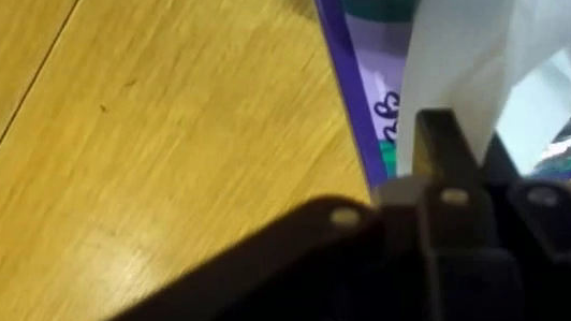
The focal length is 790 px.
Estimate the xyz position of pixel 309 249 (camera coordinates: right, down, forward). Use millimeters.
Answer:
(3, 12, 113)

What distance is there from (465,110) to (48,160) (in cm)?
30.7

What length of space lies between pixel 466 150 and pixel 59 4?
27.3cm

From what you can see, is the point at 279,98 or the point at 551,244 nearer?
the point at 551,244

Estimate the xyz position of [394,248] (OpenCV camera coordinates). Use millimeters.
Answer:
(17, 14, 124)

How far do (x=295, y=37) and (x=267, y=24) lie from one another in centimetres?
1.5

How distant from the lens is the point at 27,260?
466 millimetres

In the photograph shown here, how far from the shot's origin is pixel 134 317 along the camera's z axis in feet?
0.33

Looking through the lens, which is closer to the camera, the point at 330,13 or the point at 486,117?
the point at 486,117

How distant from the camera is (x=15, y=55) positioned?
0.39m

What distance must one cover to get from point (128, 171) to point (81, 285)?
0.09 m

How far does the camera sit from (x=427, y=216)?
0.404ft

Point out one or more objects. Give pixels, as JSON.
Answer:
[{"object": "white tissue", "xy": [473, 22]}]

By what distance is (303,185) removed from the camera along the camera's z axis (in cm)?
44.0

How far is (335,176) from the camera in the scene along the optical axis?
436mm

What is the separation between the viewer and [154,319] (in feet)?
0.33

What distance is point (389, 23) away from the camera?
0.24 m

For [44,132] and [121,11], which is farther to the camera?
[44,132]
